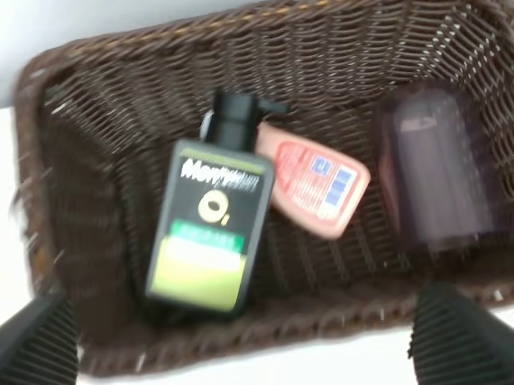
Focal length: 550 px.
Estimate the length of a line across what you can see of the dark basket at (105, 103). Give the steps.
Real size ≈ 18.6 cm
Edges: (246, 6), (308, 338)
Size in pixels = √((308 − 246)² + (338 − 6)²) = 338 px
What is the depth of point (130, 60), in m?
0.33
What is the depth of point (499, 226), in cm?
30.2
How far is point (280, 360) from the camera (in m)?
0.37
